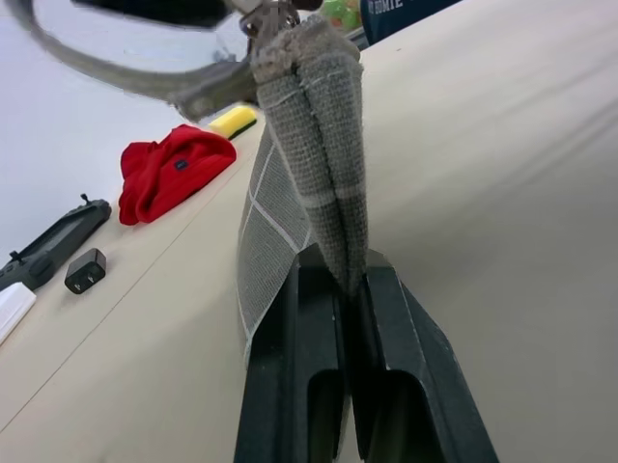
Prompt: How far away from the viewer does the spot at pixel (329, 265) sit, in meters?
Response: about 0.069 meters

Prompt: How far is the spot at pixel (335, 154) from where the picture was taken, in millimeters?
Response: about 64 millimeters

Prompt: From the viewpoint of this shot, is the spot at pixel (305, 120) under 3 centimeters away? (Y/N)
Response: N

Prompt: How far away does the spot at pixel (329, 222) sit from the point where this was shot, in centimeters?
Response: about 6.7 centimeters

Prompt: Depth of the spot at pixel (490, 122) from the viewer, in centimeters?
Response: about 23.3 centimeters

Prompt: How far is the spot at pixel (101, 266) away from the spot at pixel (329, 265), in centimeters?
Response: about 36.0 centimeters

